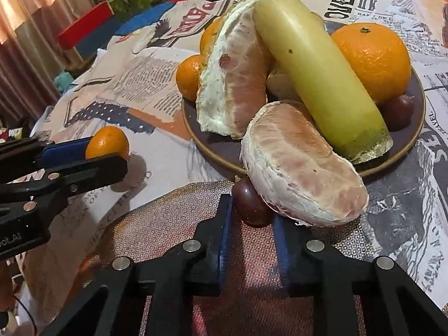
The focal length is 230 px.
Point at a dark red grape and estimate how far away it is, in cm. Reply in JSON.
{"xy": [253, 203], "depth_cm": 11.2}
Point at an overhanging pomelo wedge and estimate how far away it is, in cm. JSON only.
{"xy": [301, 168], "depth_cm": 9.3}
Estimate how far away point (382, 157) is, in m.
0.114
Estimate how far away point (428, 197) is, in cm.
10.2
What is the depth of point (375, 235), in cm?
10.1
